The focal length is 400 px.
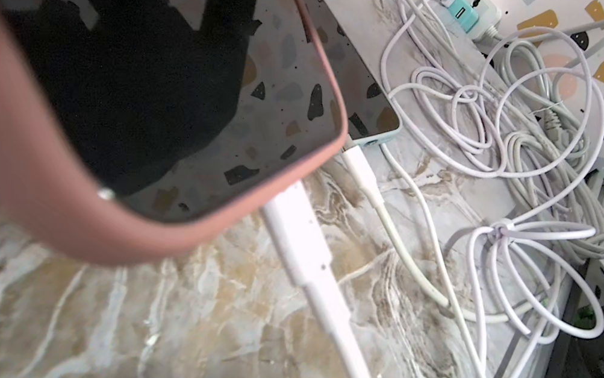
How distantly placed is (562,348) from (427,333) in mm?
107

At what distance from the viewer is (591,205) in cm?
34.9

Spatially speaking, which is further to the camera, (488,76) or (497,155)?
(488,76)

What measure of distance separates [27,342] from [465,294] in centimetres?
19.7

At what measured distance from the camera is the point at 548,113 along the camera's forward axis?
452 mm

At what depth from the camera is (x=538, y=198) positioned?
1.070 feet

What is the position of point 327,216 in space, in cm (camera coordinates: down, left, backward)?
(1.3, -1.4, -19.8)

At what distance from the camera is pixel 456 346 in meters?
0.198

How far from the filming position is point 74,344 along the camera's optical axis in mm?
124

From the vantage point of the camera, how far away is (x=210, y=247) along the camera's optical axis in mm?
160

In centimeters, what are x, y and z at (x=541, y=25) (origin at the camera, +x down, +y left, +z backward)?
(-19.0, -29.9, -46.9)

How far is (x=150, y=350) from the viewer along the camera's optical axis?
0.434 feet

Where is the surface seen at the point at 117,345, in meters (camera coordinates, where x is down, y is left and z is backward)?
(0.044, 0.054, -0.129)

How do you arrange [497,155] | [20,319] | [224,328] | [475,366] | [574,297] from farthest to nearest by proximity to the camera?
[497,155]
[574,297]
[475,366]
[224,328]
[20,319]

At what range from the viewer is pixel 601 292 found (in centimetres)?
28.7

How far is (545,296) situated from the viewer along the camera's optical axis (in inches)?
10.23

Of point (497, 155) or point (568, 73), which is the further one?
point (568, 73)

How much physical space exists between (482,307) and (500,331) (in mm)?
16

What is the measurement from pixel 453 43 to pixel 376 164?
24.9cm

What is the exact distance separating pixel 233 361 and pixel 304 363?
0.028m

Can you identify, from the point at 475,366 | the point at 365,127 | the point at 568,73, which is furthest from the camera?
the point at 568,73

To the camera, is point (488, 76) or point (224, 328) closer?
point (224, 328)

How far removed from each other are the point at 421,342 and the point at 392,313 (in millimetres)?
20
